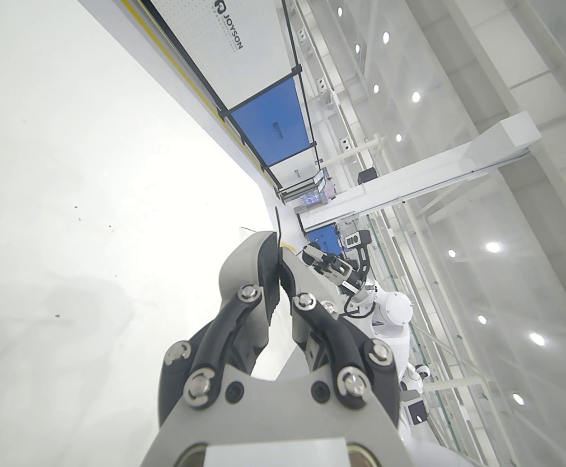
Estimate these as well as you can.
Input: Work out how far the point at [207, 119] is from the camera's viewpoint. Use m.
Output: Close to 2.020 metres.
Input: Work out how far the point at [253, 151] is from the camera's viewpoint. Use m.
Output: Close to 3.054 metres.
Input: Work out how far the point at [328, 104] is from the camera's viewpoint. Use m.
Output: Close to 5.254 metres.
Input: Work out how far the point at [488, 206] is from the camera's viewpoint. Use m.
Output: Close to 3.505 metres.
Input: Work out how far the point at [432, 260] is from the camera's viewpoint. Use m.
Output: Close to 4.970 metres.
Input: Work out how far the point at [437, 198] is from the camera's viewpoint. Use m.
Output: Close to 4.511 metres.
